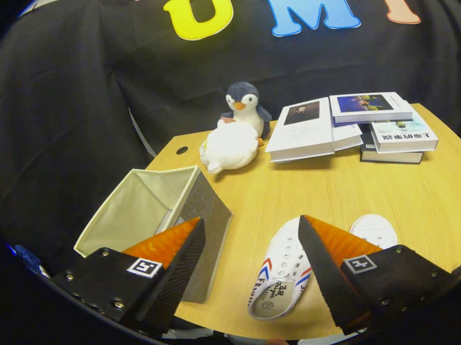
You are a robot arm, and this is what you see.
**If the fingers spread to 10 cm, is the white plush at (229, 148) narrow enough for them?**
no

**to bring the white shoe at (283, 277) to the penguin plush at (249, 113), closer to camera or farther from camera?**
farther

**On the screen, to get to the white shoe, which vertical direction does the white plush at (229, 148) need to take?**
down

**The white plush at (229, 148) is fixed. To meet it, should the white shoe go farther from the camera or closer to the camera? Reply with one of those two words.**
farther

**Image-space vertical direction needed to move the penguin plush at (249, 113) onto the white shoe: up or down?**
down

